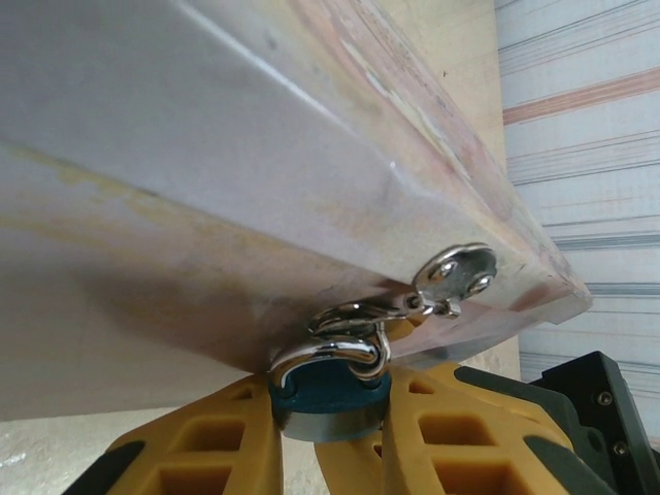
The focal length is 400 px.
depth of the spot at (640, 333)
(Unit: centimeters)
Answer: 57.4
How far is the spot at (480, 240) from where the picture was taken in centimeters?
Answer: 6.9
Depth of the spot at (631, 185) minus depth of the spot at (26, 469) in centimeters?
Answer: 43.6
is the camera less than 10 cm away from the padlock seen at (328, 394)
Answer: yes
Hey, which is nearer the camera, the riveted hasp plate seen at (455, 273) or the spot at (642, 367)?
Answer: riveted hasp plate seen at (455, 273)
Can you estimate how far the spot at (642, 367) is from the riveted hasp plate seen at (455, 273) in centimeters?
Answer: 68.5
